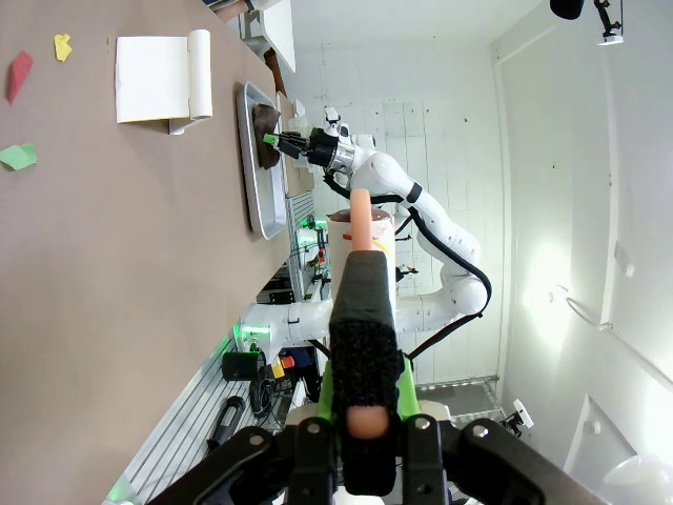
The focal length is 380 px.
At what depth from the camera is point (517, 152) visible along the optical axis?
327.6 centimetres

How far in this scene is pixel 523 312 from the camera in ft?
11.465

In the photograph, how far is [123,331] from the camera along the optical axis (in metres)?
0.346

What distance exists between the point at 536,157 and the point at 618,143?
118.6 cm

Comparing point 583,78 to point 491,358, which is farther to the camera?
point 491,358

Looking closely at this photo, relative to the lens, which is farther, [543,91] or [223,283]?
[543,91]

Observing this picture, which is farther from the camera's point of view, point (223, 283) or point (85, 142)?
point (223, 283)

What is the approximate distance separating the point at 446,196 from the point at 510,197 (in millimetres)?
677

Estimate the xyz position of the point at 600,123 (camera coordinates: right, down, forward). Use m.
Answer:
(1.654, -0.843, 1.881)

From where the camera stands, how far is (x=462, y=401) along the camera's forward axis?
13.060 feet

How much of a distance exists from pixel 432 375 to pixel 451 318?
3521mm

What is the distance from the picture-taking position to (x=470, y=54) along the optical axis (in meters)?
3.443

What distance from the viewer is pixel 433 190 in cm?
381.2

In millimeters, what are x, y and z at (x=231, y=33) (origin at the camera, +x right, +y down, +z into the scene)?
(-228, -492, 714)

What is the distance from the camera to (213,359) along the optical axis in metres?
0.901

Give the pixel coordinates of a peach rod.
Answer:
(361, 210)

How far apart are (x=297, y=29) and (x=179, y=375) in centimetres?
376.5

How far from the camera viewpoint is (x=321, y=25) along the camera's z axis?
324.5 centimetres
